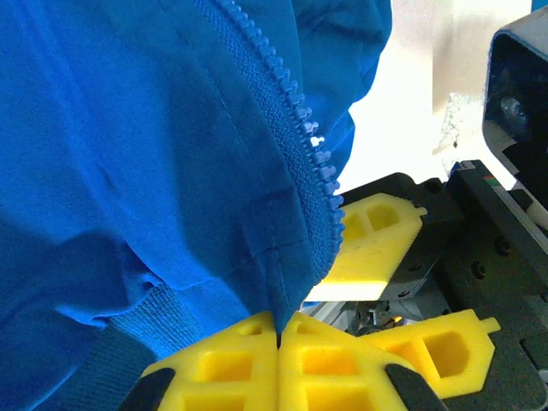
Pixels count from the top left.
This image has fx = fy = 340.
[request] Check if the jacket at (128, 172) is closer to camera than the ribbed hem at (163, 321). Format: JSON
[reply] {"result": true}
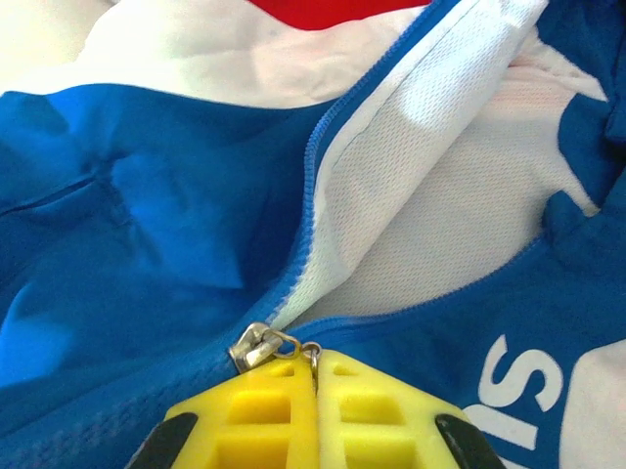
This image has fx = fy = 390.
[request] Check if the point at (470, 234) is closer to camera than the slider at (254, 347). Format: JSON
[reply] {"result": false}
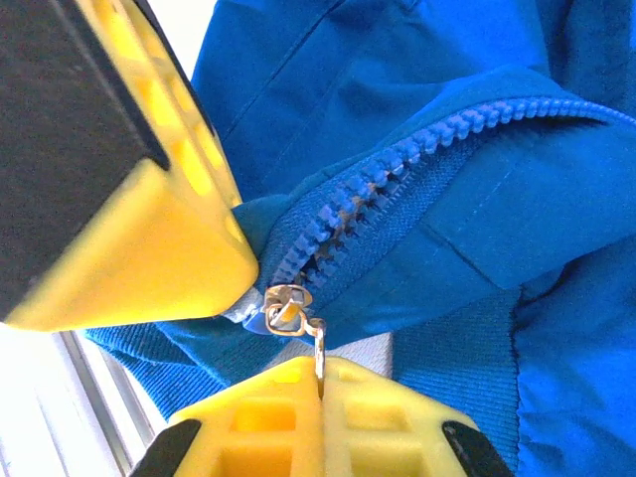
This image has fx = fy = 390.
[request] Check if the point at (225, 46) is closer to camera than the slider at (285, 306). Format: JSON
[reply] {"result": false}
